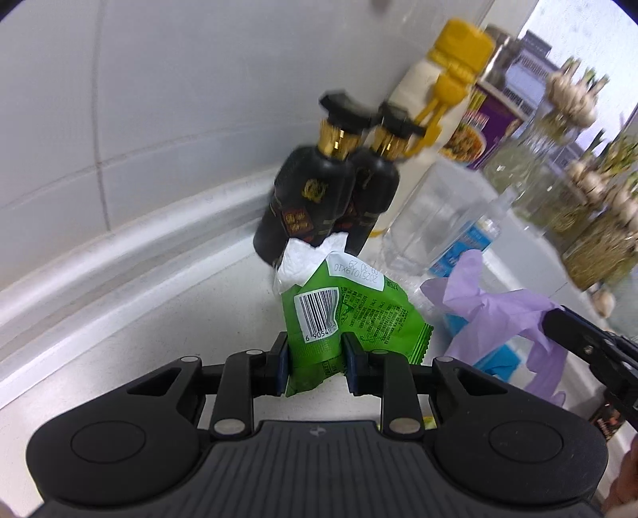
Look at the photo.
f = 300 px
Compute the depth of the white bench @ x=132, y=339 in camera coordinates. Answer in m. Answer in a sentence.
From the viewpoint of this photo, the white bench @ x=132, y=339 is 0.17 metres away.
Tell me the distance from the viewpoint to the crumpled white tissue @ x=305, y=255. Answer in m. Answer in a sentence.
From the viewpoint of this photo, the crumpled white tissue @ x=305, y=255 is 0.22 metres away.
How far is the barcode @ x=318, y=314 from where the picture was taken, in m? Answer in a sentence.
The camera sees the barcode @ x=318, y=314 at a depth of 0.13 metres.
